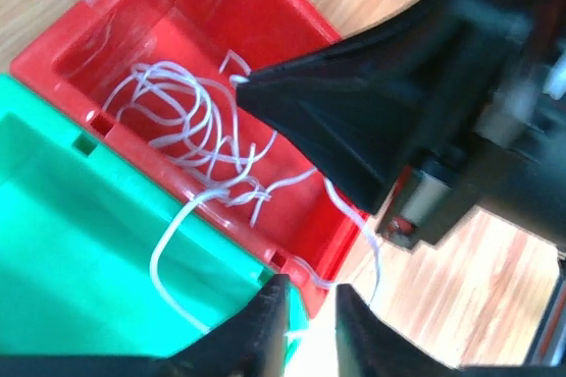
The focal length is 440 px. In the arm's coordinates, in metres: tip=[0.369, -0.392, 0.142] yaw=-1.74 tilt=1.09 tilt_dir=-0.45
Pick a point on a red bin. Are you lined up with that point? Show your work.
Red bin: at (176, 7)
Where the gripper would land if lowered vertically: (216, 290)
Error right in the picture ≈ -0.033 m
Error up in the picture ≈ 0.163 m
Picture right, in the arm's axes = (cos(yaw), sin(yaw)) = (cos(-1.74), sin(-1.74)) = (-0.168, -0.986)
Picture up, in the arm's axes = (-sin(yaw), cos(yaw)) = (0.986, -0.168)
Move = error right · picture right + error up · picture up = -0.033 · (-0.168, -0.986) + 0.163 · (0.986, -0.168) = (0.166, 0.005) m
Target = tip + move = (0.369, -0.392) + (0.166, 0.005) = (0.535, -0.387) m
Length of the move = √(0.166² + 0.005²) = 0.166 m
Lined up (within 0.02 m)? 0.166 ≥ 0.02, so no
